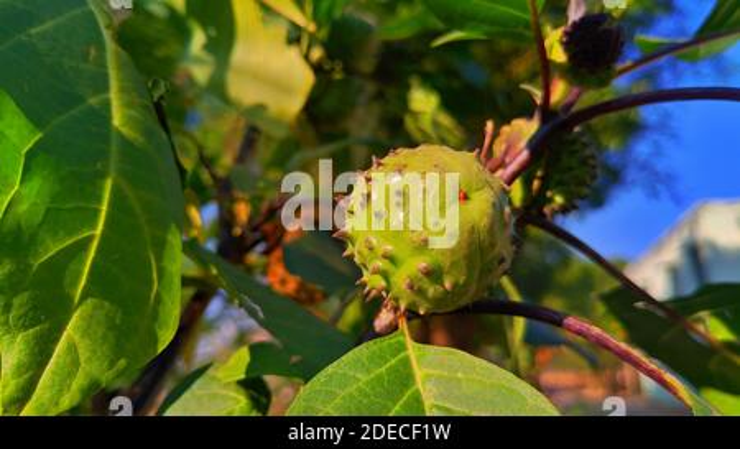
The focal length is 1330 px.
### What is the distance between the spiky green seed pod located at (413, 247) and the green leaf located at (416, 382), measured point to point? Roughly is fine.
3 centimetres

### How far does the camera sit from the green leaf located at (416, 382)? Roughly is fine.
27 centimetres

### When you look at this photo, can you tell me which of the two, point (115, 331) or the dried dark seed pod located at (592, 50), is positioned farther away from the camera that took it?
the dried dark seed pod located at (592, 50)

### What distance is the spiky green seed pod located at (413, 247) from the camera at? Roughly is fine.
28 centimetres

